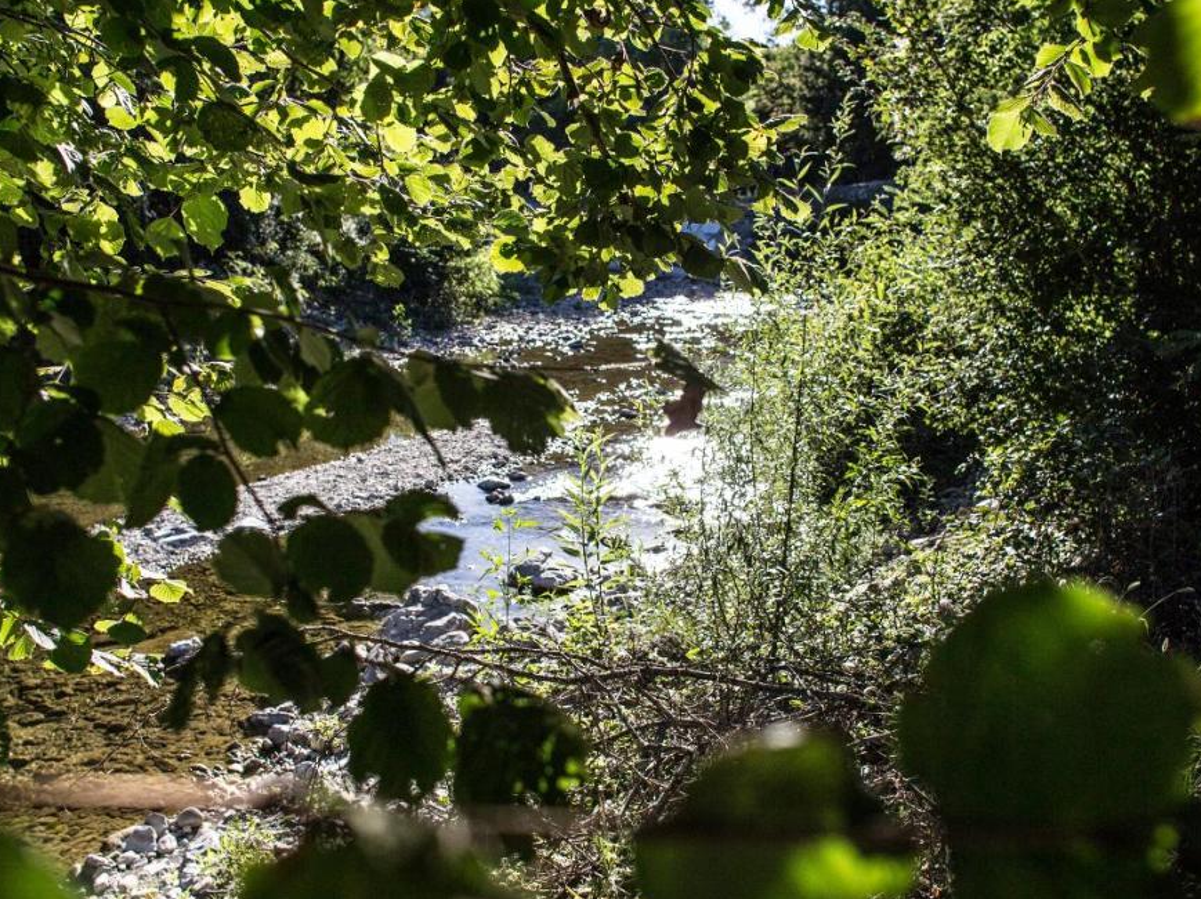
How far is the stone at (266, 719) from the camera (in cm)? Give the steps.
Endpoints: (243, 729), (291, 709)
Real size ≈ 30.1 cm
Apparent size = sqrt((291 - 243)^2 + (729 - 709)^2) = 52 px
Focal length ≈ 980 px
Distance from the camera = focal length * real size / apparent size = 980 * 30.1 / 52 = 567.3 cm
